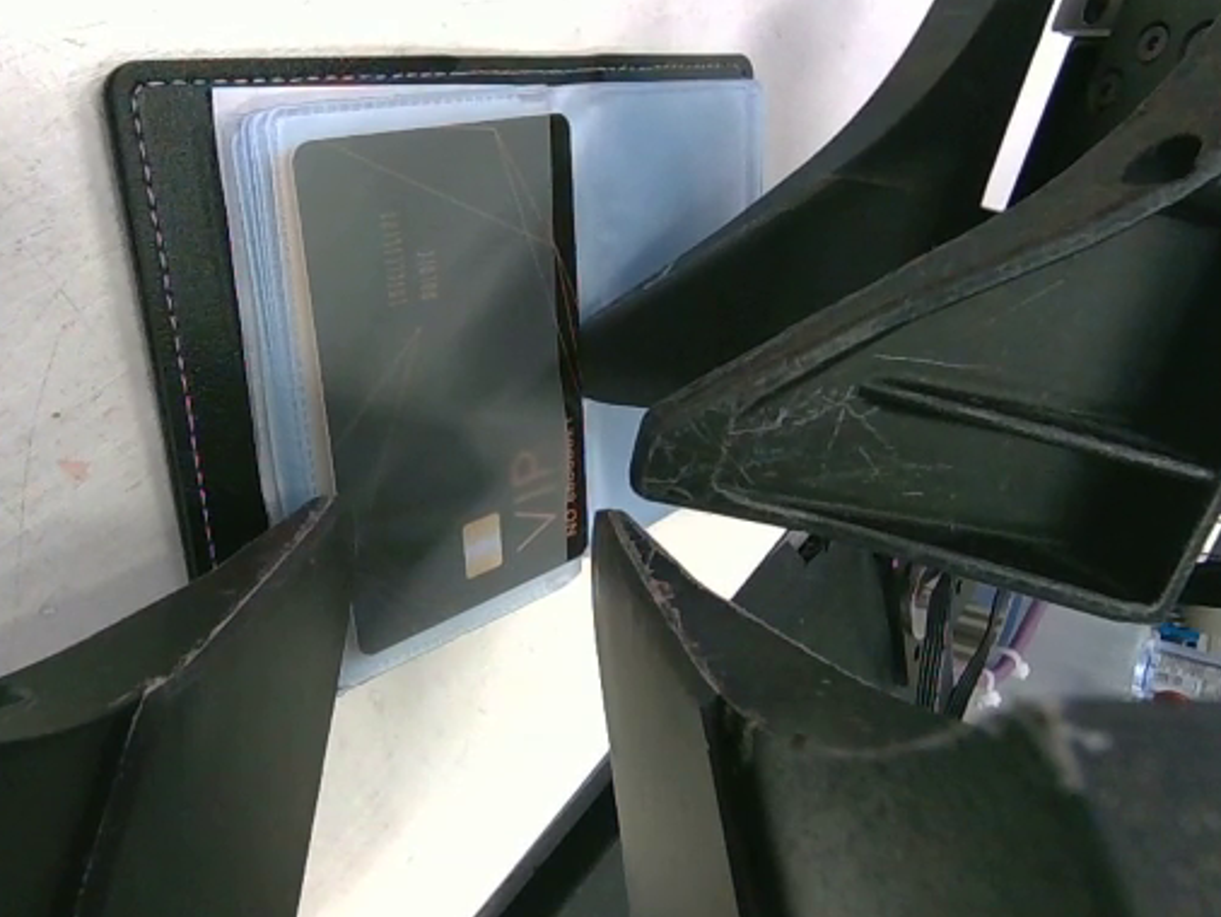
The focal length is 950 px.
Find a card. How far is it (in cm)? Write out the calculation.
Position in the image: (437, 230)
Opposite edges: (427, 129), (486, 601)
Apparent span = √((486 − 427)² + (601 − 129)²) = 476 px
Actual span ≈ 8.7 cm
Depth = focal length × actual span ÷ apparent span = 950 × 8.7 ÷ 476 = 17.4 cm
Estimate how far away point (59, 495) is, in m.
0.13
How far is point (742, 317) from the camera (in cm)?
18.4
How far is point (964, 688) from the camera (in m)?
0.39
